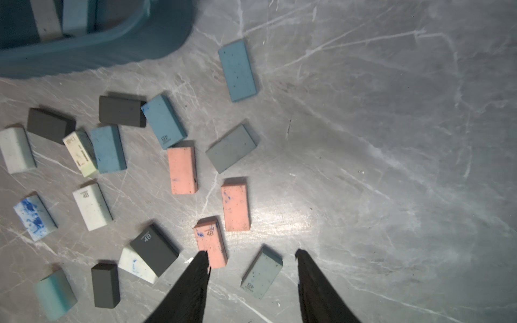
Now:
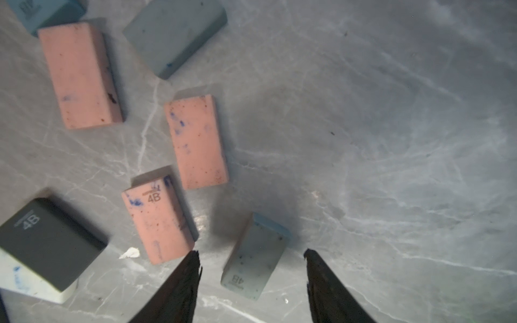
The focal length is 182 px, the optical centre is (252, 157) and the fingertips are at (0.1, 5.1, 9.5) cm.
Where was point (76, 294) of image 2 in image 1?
[157, 280]
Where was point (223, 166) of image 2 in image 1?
[248, 221]
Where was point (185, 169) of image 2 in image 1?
[228, 220]
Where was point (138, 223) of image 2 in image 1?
[200, 245]
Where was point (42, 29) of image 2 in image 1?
[169, 148]
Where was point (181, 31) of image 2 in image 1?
[233, 155]
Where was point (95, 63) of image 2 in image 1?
[191, 165]
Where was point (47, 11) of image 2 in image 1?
[172, 141]
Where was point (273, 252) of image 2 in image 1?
[272, 273]
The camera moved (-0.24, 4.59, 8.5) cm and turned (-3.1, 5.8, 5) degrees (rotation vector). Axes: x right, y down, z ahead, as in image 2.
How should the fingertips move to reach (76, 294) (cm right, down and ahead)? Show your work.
Same point in image 1: (157, 280)
Lens distortion: small
Corrected for the turn = (157, 280) rotated by (3.1, -5.8, -5) degrees = (147, 281)
Shift in x = 147 - 76 = 71 px
Pixels from centre = 147 - 252 = -105 px
Depth = (focal length * move right - pixels from centre * move ahead) / shift = (182 * (-0.24) - (-105) * 8.5) / 71 = (-43.68 - (-892.5)) / 71 = 848.82 / 71 = 12.0 cm
Right of the camera ~ -11.7 cm
Down from the camera ~ 8.5 cm
Offset = (right, down, depth) - fingertips = (-11.7, 8.5, 12.0) - (0.1, 5.1, 9.5) = (-11.8, 3.4, 2.5) cm
Would the fingertips close on that exact spot? no
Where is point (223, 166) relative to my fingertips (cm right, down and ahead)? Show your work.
Same point in image 1: (248, 221)
Lens distortion: small, but non-square pixels can throw off triangulation
Depth ~ 9.7 cm
Right of the camera = (x - centre x) * depth / focal length = (223 - 252) * 9.7 / 182 = -1.5 cm
Down from the camera = (y - centre y) * depth / focal length = (166 - 157) * 9.7 / 182 = 0.5 cm
Offset = (right, down, depth) - fingertips = (-1.5, 0.5, 9.7) - (0.1, 5.1, 9.5) = (-1.6, -4.6, 0.2) cm
Would the fingertips close on that exact spot? no
